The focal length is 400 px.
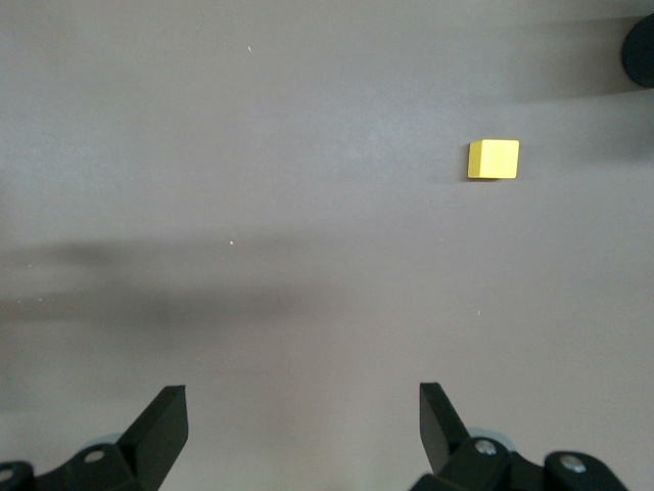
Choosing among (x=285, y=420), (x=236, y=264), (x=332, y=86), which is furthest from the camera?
(x=285, y=420)

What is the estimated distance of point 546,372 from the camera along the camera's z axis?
619mm

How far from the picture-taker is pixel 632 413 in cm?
62.8

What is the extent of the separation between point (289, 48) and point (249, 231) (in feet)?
0.864

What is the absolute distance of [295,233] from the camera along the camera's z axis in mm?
588

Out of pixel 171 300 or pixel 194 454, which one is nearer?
pixel 171 300

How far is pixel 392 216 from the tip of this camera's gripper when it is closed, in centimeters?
44.3

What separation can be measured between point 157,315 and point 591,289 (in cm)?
66.6

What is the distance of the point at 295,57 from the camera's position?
0.547 metres

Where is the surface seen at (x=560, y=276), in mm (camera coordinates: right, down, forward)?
(349, 45, 593)

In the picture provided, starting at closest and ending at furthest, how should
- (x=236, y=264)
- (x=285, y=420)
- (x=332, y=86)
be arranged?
1. (x=332, y=86)
2. (x=236, y=264)
3. (x=285, y=420)

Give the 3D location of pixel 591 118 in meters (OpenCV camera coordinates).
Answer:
(0.371, -0.183, 0.555)

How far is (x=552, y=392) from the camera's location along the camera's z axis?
0.624 metres

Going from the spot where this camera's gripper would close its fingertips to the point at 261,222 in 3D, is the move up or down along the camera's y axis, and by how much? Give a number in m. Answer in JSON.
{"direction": "up", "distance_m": 0.096}

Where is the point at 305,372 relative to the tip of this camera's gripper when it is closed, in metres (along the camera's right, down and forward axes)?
(-0.028, 0.139, 0.460)

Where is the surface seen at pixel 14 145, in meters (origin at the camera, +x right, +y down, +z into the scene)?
(-0.459, -0.148, 0.571)

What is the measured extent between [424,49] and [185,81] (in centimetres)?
33.7

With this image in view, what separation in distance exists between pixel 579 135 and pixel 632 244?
18.3cm

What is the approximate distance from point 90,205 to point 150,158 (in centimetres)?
11.8

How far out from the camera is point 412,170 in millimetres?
571

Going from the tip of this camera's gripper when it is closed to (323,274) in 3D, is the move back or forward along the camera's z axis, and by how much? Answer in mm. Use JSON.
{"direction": "forward", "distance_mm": 434}

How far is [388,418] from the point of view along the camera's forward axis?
63.6 cm

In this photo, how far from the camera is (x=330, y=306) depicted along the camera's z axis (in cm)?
60.6

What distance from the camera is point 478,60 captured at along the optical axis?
0.545 meters

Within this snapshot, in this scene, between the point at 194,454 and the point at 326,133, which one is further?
the point at 194,454

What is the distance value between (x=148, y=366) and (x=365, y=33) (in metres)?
0.597
